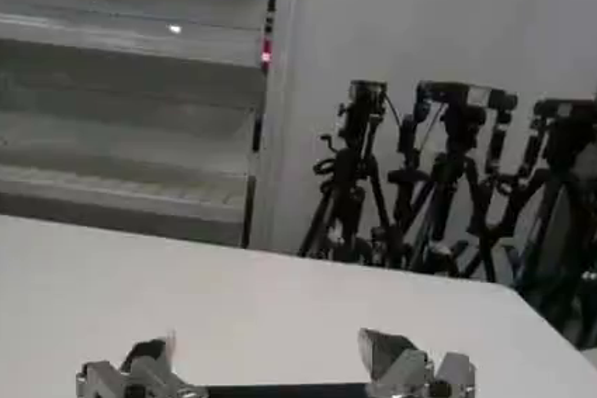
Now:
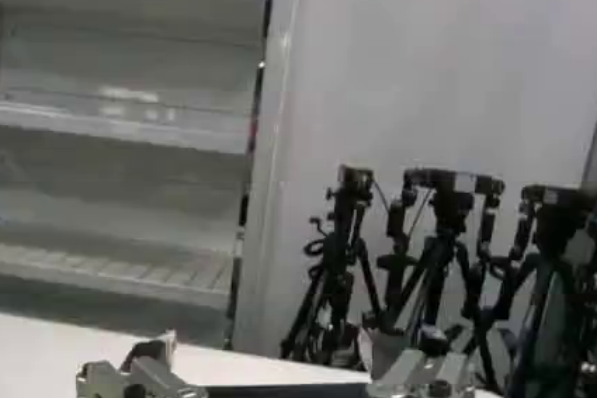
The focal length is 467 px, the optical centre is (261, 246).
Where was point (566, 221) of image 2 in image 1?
[580, 133]
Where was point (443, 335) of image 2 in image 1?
[448, 251]
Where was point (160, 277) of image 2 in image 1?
[173, 195]
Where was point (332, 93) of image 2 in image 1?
[342, 4]
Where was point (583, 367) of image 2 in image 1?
[584, 277]
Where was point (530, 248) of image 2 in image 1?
[539, 164]
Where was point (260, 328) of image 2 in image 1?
[269, 248]
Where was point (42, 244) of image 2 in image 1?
[54, 165]
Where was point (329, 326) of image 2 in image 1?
[340, 241]
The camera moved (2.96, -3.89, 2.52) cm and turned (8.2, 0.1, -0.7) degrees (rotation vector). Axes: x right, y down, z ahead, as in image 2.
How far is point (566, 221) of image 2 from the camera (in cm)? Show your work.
In image 1: (580, 133)
Lens distortion: small
With the camera's turn undone = (580, 133) rotated by (-8.2, -0.1, 0.7) degrees = (572, 206)
Disparity in y = 206 - 221 = -15 px
Pixels from centre = 206 - 246 = -40 px
Depth = (focal length · move down - pixels from centre · move ahead) / disparity = (467 · (-3.89) - (-40) · 2.52) / (-15) = (-1816.63 - (-100.8)) / (-15) = -1715.83 / (-15) = 114.4 cm
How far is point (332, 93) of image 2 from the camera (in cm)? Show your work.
In image 1: (342, 4)
Lens distortion: small
With the camera's turn undone = (342, 4) rotated by (-8.2, -0.1, 0.7) degrees = (339, 84)
Disparity in y = 84 - 93 = -9 px, too small to triangulate
Depth ≈ 151.2 cm
